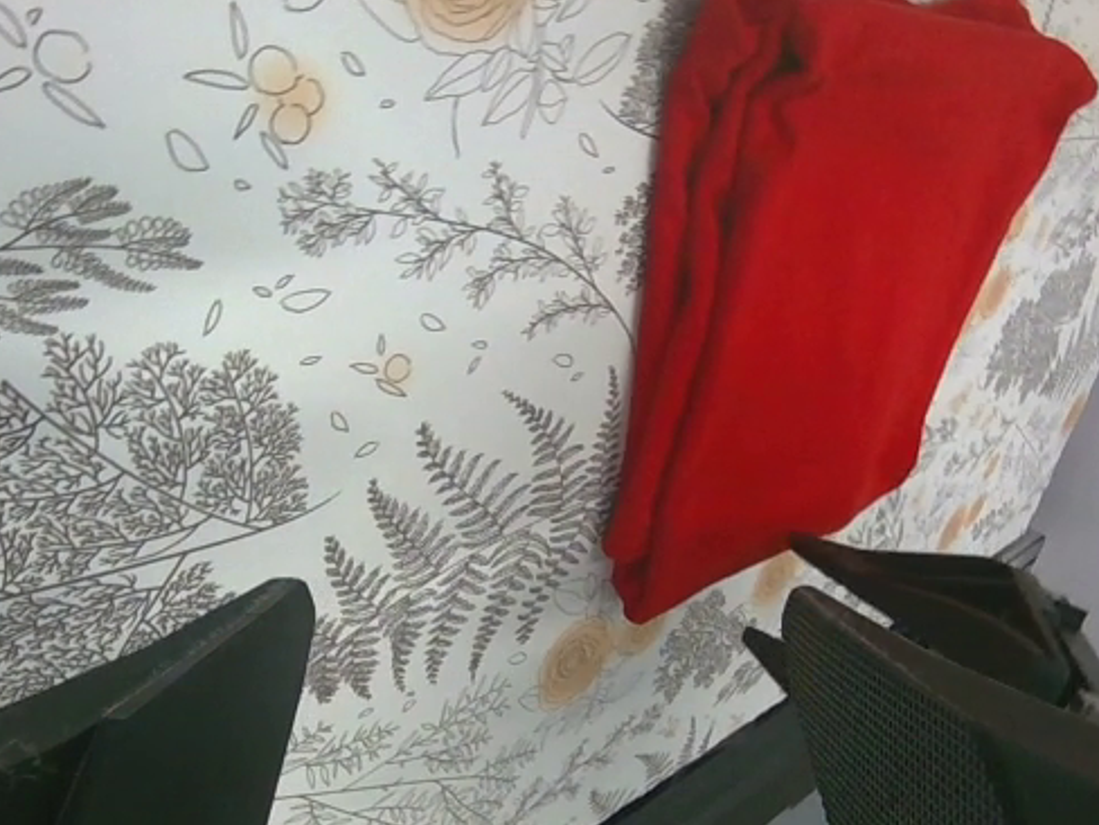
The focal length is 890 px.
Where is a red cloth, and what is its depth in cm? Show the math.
Position in the image: (859, 143)
Opposite edges: (626, 608), (919, 6)
Size in pixels = √((919 - 626)² + (608 - 6)²) = 670 px
Real size ≈ 21.2 cm
Distance from the camera = focal length × real size / size in pixels = 890 × 21.2 / 670 = 28.2 cm
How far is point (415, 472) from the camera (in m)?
0.23
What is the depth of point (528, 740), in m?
0.34
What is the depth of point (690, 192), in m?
0.25
